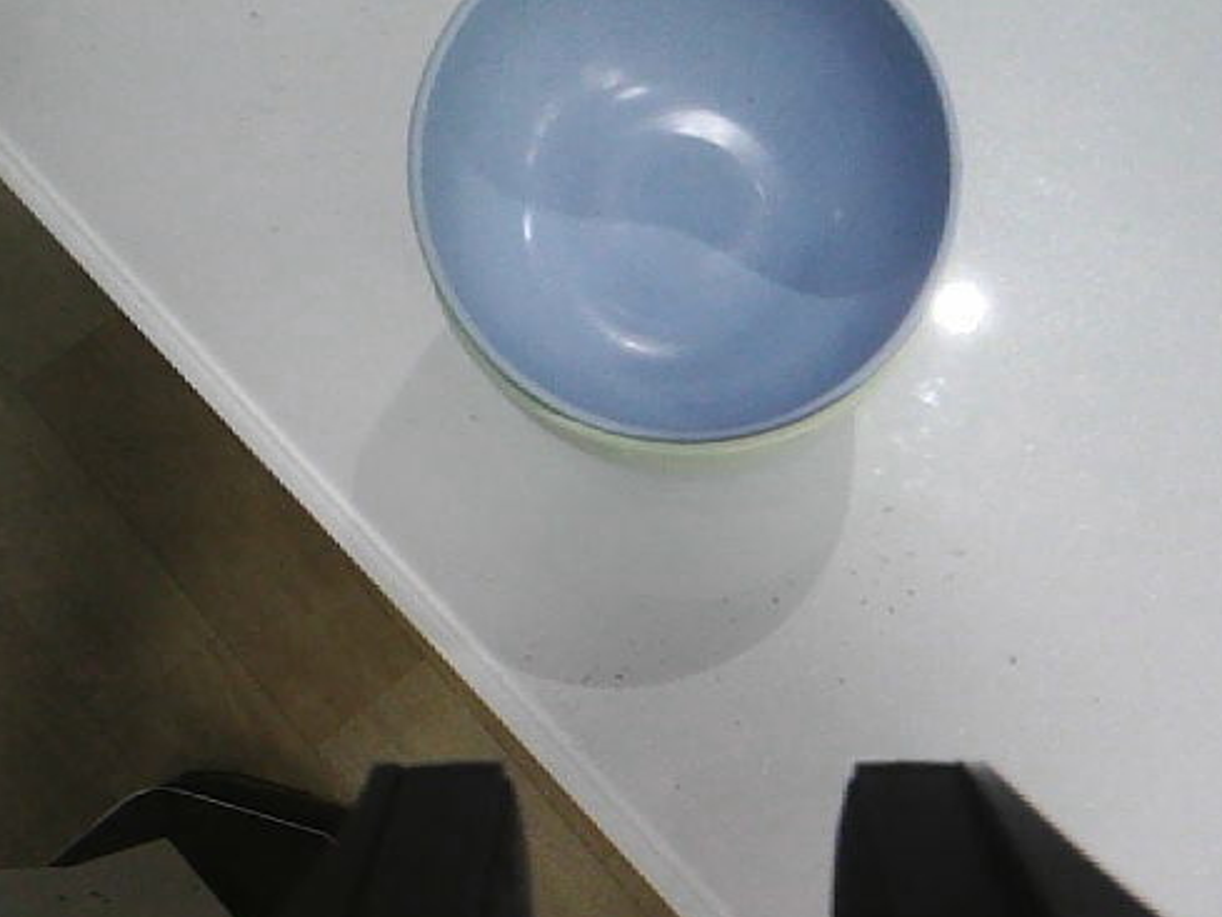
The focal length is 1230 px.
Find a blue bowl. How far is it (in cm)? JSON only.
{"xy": [678, 156], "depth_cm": 35.7}
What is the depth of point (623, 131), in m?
0.353
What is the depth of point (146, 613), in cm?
108.9
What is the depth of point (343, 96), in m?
0.401
